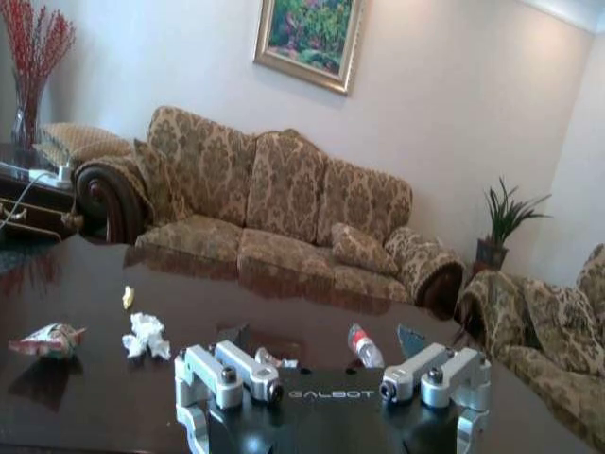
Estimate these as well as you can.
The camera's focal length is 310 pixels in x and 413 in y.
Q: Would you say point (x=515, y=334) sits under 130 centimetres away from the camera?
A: no
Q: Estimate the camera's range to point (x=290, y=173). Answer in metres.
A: approx. 2.381 metres
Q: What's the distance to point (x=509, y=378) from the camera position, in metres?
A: approx. 1.155 metres
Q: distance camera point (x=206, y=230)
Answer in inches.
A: approx. 75.2 inches
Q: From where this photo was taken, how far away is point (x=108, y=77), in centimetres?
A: approx. 235.8 centimetres
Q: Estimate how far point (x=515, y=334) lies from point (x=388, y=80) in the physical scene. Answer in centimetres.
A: approx. 179.9 centimetres
